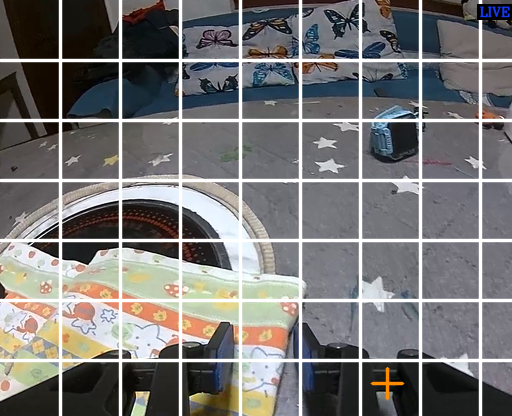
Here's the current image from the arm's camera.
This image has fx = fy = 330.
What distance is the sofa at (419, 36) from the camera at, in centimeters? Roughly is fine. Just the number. 150
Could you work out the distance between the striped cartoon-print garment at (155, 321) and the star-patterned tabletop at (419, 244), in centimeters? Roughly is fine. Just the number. 18
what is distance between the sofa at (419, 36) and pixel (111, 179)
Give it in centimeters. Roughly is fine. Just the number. 182
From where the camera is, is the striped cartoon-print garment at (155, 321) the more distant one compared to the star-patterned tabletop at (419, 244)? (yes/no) no
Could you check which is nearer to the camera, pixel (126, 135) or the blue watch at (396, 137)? blue watch at (396, 137)
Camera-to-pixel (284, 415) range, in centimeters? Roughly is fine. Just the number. 13
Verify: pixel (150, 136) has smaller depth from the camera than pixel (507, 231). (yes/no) no
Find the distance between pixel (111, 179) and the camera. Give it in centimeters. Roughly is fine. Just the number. 34
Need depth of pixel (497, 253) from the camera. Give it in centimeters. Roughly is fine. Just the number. 19
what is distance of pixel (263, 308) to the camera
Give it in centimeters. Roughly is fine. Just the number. 17
